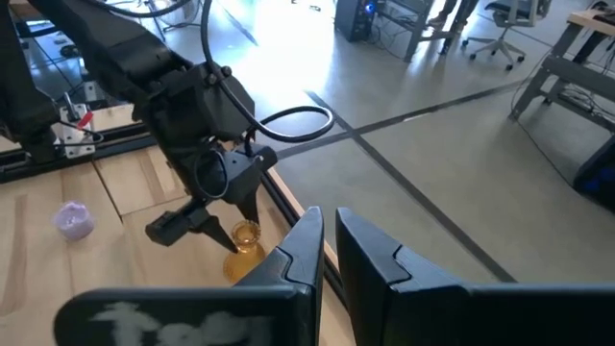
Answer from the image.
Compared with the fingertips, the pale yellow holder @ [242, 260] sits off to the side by 10 cm left.
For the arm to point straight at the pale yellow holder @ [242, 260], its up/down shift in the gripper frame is 22 cm down.
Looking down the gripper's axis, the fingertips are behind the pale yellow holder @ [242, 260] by 28 cm.
